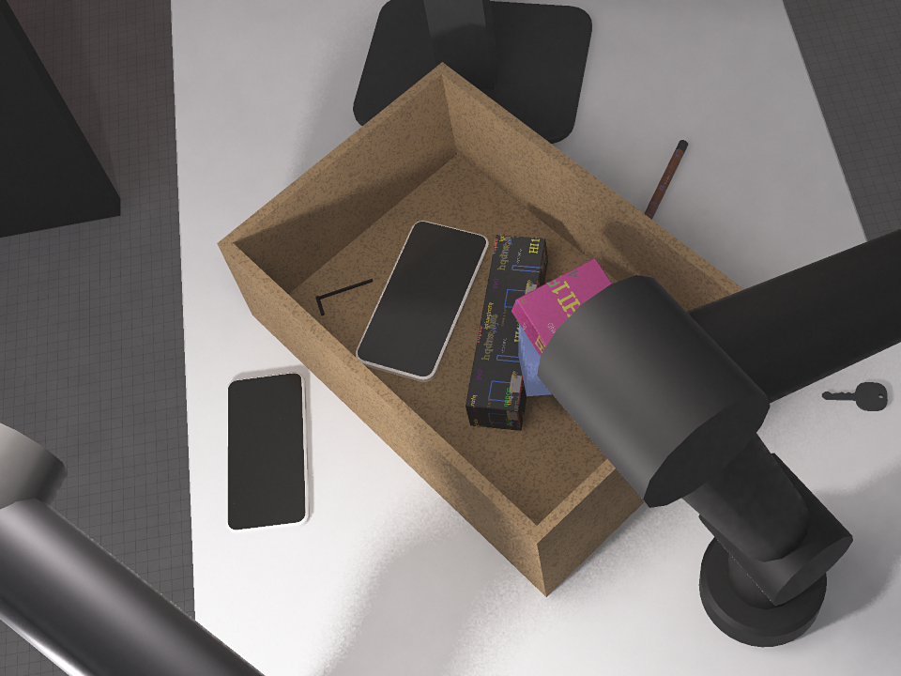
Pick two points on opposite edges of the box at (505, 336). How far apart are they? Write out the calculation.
Physical span ≈ 17.5 cm
Opposite edges: (492, 428), (521, 236)
Span in pixels = √((521 - 492)² + (428 - 236)²) = 194 px
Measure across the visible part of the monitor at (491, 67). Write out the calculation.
Physical span ≈ 21.9 cm
Opposite edges: (367, 56), (583, 76)
Span in pixels = √((583 - 367)² + (76 - 56)²) = 217 px
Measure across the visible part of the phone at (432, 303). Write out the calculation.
Physical span ≈ 7.6 cm
Opposite edges: (385, 284), (460, 315)
Span in pixels = √((460 - 385)² + (315 - 284)²) = 81 px
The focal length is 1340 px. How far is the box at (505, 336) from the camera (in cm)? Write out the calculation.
Depth = focal length × physical span / span in pixels = 1340 × 17.5 / 194 = 120.9 cm
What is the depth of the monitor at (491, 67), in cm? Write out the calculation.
Depth = focal length × physical span / span in pixels = 1340 × 21.9 / 217 = 135.2 cm
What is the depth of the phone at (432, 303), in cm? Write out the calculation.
Depth = focal length × physical span / span in pixels = 1340 × 7.6 / 81 = 125.7 cm
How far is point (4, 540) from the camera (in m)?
0.56
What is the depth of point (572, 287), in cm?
105.4
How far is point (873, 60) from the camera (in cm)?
244.8
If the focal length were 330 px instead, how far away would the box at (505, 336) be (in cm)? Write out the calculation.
Depth = focal length × physical span / span in pixels = 330 × 17.5 / 194 = 29.8 cm
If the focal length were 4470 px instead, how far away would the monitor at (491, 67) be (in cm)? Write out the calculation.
Depth = focal length × physical span / span in pixels = 4470 × 21.9 / 217 = 451.1 cm
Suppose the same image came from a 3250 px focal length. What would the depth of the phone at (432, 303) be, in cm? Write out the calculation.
Depth = focal length × physical span / span in pixels = 3250 × 7.6 / 81 = 304.9 cm
